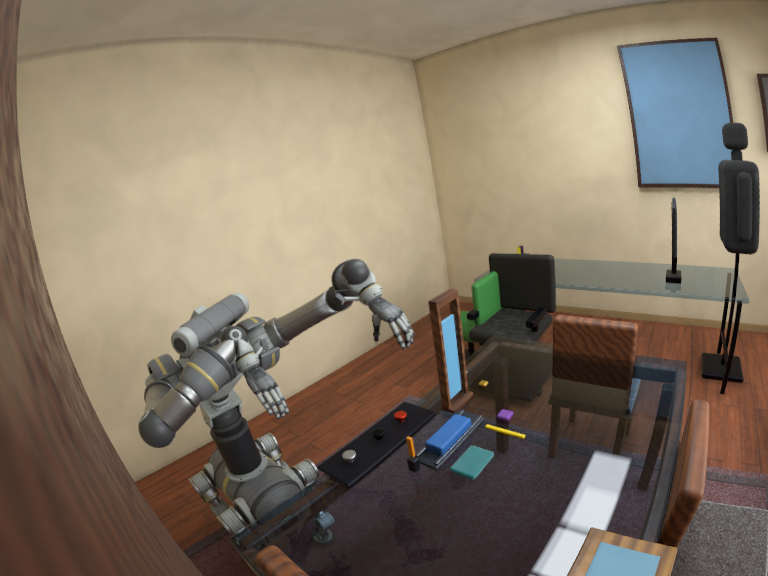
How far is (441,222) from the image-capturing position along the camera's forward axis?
14.693 feet

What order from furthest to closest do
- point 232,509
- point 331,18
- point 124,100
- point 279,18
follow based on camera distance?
1. point 331,18
2. point 279,18
3. point 124,100
4. point 232,509

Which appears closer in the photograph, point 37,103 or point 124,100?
point 37,103

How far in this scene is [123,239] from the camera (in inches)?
80.24

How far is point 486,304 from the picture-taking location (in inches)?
103.68

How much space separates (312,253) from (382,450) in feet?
7.341

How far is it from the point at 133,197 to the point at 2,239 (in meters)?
2.433

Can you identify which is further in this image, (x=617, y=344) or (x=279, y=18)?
(x=279, y=18)

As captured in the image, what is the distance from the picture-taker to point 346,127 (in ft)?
10.917

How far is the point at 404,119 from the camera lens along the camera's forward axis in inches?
153.69

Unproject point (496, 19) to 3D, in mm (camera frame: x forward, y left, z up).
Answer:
(2794, -1039, 2480)

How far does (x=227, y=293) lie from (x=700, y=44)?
436.5 centimetres

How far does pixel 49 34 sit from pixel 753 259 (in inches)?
214.48

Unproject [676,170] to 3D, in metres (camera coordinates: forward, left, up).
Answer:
(2.479, -2.513, 1.010)

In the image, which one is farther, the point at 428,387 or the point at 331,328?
the point at 331,328

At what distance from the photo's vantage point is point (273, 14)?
216.2 centimetres

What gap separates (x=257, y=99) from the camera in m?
2.639

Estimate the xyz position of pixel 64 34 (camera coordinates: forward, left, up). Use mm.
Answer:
(1334, 1925, 1527)

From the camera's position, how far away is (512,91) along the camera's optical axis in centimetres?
332.6

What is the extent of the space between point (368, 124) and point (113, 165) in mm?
2402

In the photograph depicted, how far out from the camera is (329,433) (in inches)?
99.21

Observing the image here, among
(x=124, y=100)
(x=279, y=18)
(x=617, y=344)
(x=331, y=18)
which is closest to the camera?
(x=617, y=344)

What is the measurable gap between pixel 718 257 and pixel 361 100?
12.143 feet
